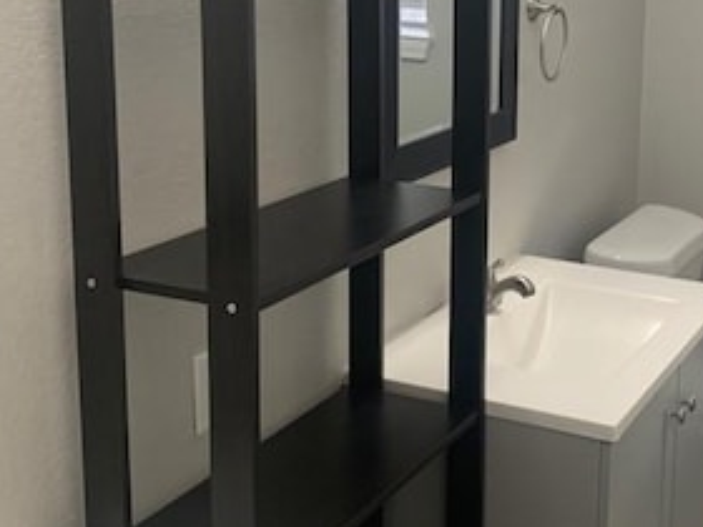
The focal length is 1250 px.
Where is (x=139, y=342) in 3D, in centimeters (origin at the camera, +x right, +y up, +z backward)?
(-28, -10, -173)

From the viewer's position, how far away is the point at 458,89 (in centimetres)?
188

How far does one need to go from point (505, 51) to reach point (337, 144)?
2.14 ft

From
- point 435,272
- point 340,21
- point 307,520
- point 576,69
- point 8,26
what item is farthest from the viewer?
point 576,69

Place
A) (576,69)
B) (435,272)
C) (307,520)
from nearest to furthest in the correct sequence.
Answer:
(307,520)
(435,272)
(576,69)

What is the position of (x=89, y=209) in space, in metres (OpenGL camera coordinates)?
(-0.31, 0.07, -1.55)

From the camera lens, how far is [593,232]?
3138mm

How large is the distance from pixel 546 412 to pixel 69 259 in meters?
0.81

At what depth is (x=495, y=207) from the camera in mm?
2634

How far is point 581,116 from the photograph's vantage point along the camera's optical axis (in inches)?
118

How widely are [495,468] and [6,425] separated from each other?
0.84m

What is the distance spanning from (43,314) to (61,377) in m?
0.09

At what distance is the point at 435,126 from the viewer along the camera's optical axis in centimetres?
232

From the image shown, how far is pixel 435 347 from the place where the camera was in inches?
89.0

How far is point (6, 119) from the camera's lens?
4.82 ft

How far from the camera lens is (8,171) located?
149 cm

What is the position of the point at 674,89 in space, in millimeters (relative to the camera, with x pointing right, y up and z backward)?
(884, 477, -3342)

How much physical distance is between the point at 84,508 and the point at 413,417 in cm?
55

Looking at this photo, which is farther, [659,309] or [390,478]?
[659,309]

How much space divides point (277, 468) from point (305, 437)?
0.37 ft

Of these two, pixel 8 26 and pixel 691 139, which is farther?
pixel 691 139

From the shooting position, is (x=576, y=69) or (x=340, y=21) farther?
(x=576, y=69)

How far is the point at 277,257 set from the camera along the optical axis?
1.63m
